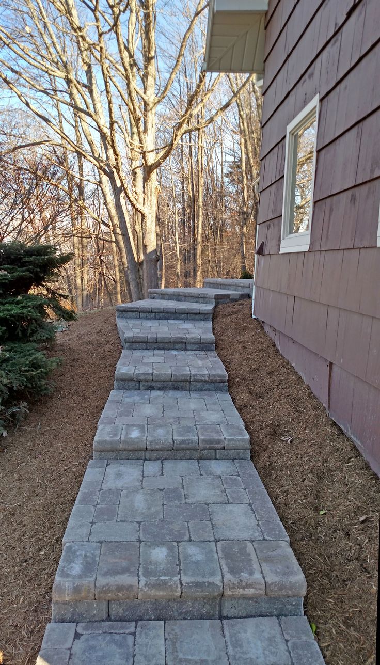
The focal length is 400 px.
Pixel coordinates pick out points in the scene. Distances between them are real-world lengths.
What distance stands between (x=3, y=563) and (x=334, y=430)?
7.31 ft

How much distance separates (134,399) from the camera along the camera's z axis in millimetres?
3674

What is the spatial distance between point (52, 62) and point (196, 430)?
7885 millimetres

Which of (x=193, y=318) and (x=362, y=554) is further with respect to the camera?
(x=193, y=318)

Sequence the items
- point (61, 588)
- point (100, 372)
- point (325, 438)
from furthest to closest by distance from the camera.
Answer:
point (100, 372) → point (325, 438) → point (61, 588)

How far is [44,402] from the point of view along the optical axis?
3861mm

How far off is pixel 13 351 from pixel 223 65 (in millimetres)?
4963

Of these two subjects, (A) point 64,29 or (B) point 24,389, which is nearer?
(B) point 24,389

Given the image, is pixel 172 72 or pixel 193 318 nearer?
pixel 193 318

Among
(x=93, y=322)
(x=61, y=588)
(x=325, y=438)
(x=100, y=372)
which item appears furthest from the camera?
(x=93, y=322)

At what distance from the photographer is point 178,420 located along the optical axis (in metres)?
3.23

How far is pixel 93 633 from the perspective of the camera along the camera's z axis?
1.72m

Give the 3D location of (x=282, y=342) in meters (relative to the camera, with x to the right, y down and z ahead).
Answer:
(0.98, 0.10, 4.24)

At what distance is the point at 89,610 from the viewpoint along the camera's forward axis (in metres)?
1.80

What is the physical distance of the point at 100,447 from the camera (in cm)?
288

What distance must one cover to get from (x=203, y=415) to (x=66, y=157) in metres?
10.7

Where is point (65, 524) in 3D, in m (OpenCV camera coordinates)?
(-0.74, 1.14, 2.37)

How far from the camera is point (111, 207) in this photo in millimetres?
10938

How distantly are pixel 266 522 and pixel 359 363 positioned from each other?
44.6 inches

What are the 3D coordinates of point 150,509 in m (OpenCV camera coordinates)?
(-0.23, 1.03, 2.31)

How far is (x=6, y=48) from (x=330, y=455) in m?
8.71

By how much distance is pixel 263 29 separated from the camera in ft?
16.5

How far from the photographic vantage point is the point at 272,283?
4.51 m
